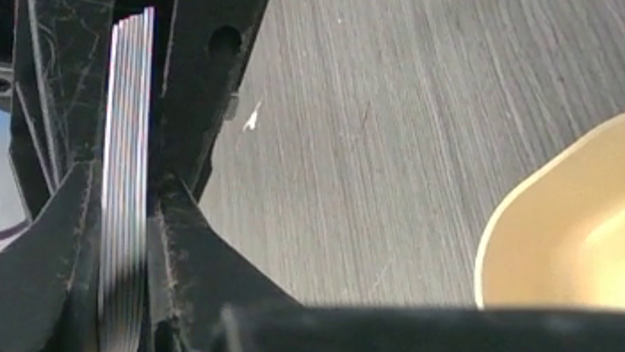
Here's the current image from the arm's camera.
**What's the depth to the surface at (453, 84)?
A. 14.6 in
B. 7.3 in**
A. 14.6 in

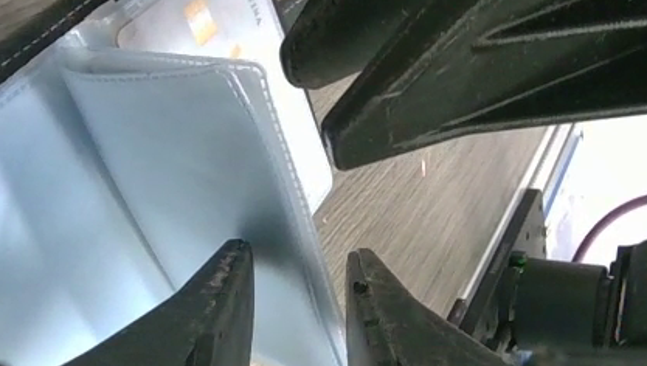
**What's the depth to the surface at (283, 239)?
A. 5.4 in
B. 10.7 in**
A. 5.4 in

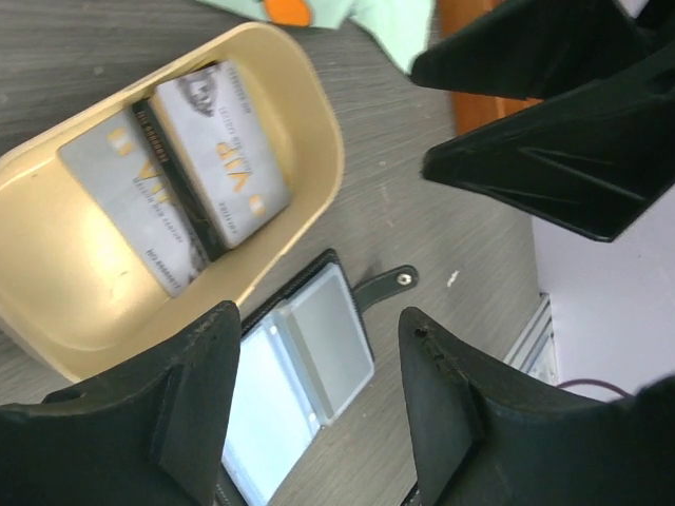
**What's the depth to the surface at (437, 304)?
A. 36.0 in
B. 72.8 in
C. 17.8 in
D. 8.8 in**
C. 17.8 in

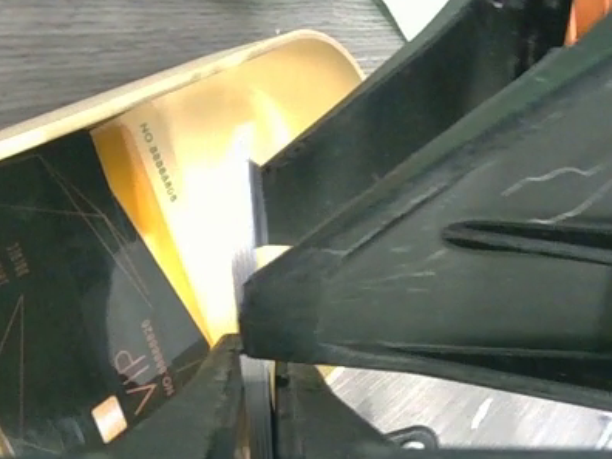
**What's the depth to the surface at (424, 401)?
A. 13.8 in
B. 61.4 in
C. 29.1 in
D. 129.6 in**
A. 13.8 in

